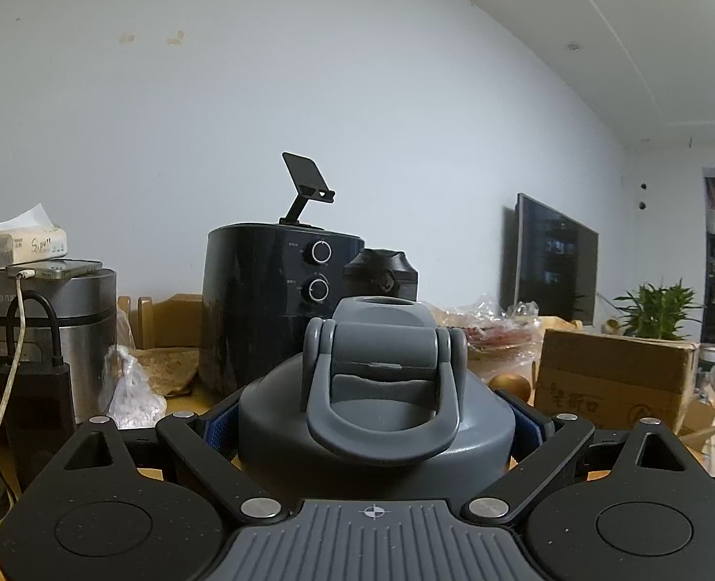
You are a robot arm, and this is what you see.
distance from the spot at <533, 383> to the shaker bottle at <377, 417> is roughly 64cm
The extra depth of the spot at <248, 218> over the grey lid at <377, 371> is 88cm.
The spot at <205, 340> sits 63cm from the camera.
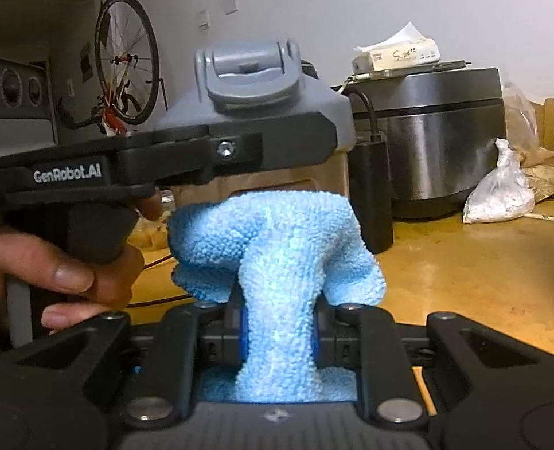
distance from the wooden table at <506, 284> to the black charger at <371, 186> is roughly 19cm
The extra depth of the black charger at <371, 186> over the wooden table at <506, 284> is 11cm.
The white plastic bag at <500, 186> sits 54cm from the camera.
